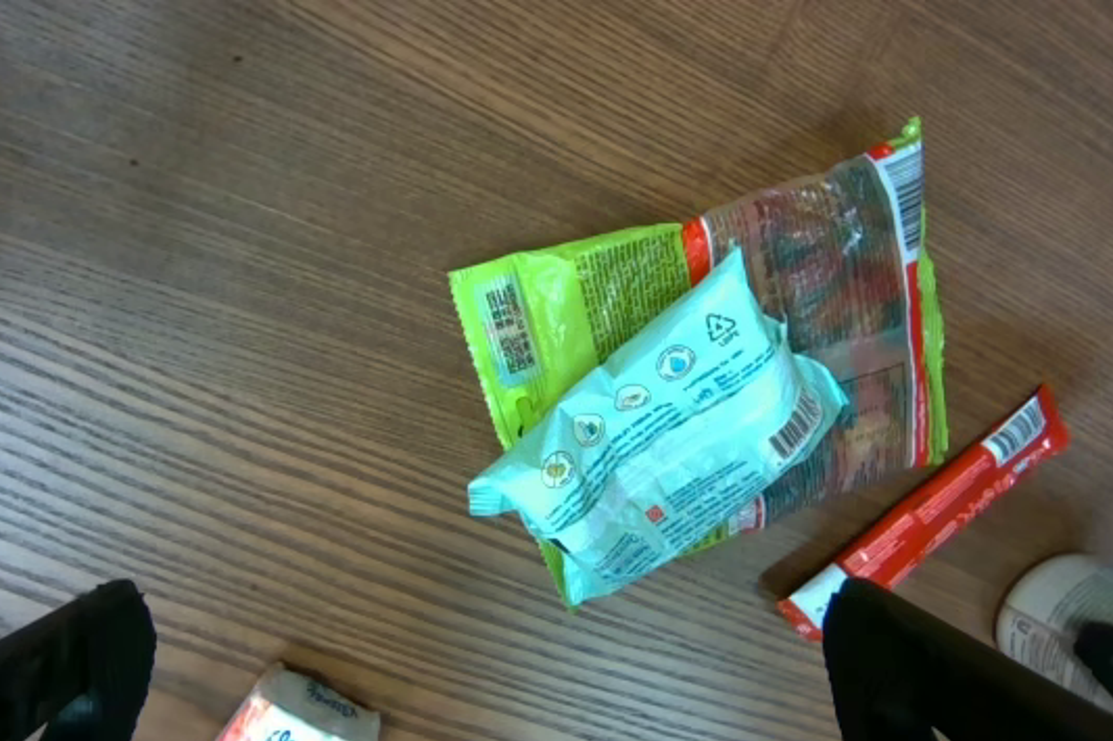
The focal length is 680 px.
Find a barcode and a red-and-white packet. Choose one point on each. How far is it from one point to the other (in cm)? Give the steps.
Barcode: pixel (1022, 428), depth ~ 29.4 cm
Red-and-white packet: pixel (934, 512), depth ~ 29.0 cm
Difference in the image plane ~ 5.4 cm
Depth difference = 29.4 - 29.0 = 0.4 cm
Total distance = sqrt(difference in the image plane**2 + depth difference**2) = sqrt(5.4**2 + 0.4**2) = 5.4 cm
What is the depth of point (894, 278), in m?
0.239
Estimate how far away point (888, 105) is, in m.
0.251
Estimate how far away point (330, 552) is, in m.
0.259
